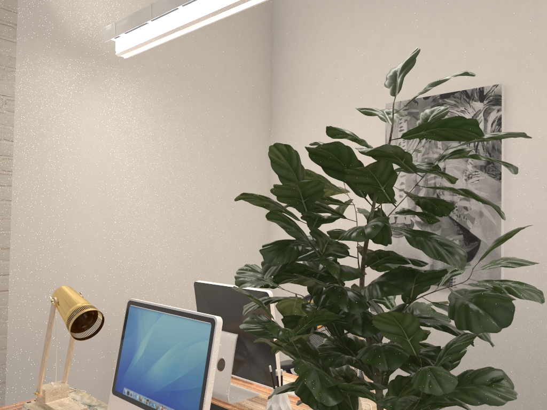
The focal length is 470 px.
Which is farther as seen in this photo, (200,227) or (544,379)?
(200,227)

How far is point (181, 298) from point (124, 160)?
101 centimetres

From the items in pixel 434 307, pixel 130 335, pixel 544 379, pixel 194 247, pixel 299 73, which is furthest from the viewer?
pixel 299 73

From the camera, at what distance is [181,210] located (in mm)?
3244

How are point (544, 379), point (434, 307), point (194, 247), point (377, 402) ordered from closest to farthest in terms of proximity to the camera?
point (377, 402) → point (544, 379) → point (434, 307) → point (194, 247)

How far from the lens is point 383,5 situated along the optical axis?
3.27 metres

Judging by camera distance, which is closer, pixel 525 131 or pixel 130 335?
pixel 130 335

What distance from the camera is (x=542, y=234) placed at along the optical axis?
8.45ft

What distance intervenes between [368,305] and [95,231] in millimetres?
2393

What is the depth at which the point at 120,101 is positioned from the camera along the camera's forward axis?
2.90 metres

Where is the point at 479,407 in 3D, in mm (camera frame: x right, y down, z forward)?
(1202, 1140, 2765)

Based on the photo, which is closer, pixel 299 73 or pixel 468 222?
pixel 468 222

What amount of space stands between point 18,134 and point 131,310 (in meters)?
1.38

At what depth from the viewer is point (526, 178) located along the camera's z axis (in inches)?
104

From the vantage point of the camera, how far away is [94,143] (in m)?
2.78

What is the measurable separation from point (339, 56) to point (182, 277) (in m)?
1.96

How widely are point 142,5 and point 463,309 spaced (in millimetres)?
2981

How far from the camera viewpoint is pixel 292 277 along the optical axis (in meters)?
0.86

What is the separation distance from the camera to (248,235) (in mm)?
3731

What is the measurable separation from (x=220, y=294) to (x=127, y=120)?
55.6 inches

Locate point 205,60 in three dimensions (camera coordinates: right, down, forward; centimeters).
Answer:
(-49, -109, 341)

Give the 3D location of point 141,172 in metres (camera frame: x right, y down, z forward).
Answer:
(-0.84, -0.26, 3.01)

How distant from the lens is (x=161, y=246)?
312 cm
